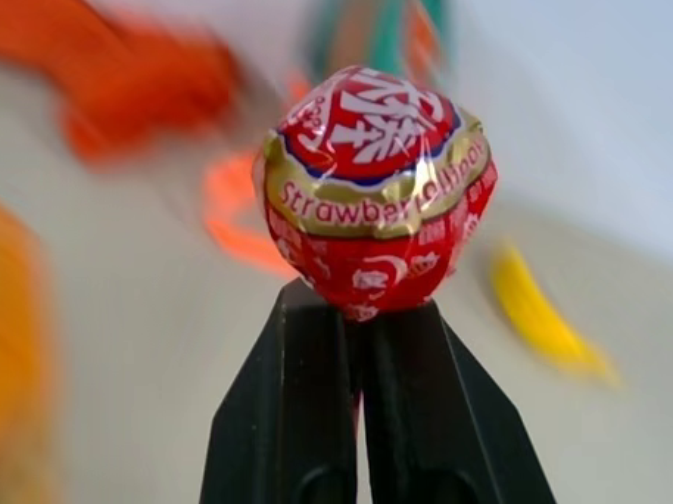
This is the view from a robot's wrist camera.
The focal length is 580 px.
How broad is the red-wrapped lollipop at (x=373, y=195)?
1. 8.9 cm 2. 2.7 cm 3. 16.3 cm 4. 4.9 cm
2.
